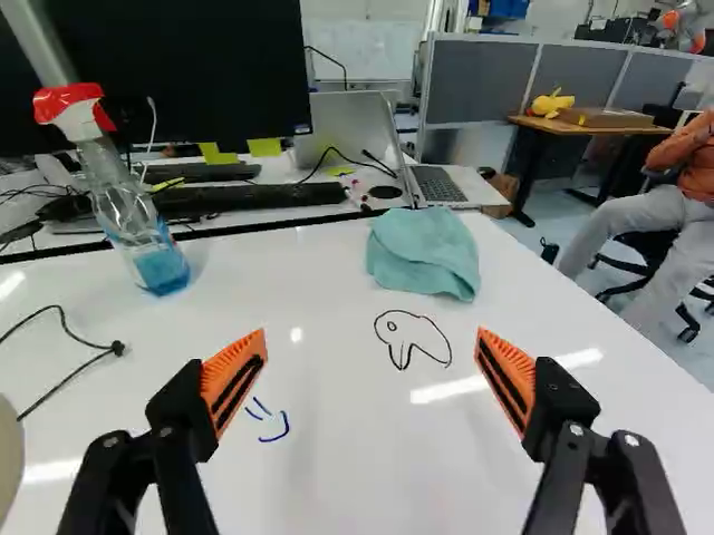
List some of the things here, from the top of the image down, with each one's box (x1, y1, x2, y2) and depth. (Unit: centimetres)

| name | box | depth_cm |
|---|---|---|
| black computer monitor | [40, 0, 311, 150] | 51.9 |
| spray bottle | [33, 82, 190, 295] | 31.4 |
| yellow plush toy | [529, 87, 575, 119] | 202.8 |
| silver laptop | [295, 90, 398, 168] | 80.0 |
| silver laptop | [382, 100, 490, 210] | 71.0 |
| cardboard box | [557, 108, 654, 128] | 179.4 |
| wooden desk | [508, 115, 673, 227] | 185.8 |
| yellow sticky note | [248, 138, 281, 157] | 66.7 |
| yellow sticky note | [199, 143, 239, 165] | 62.0 |
| black keyboard | [144, 163, 262, 185] | 77.2 |
| black keyboard | [409, 165, 467, 202] | 72.3 |
| yellow sticky note | [326, 166, 355, 176] | 85.7 |
| black office chair | [588, 168, 714, 343] | 125.0 |
| black keyboard | [153, 182, 347, 218] | 57.9 |
| teal cloth | [366, 207, 480, 302] | 43.7 |

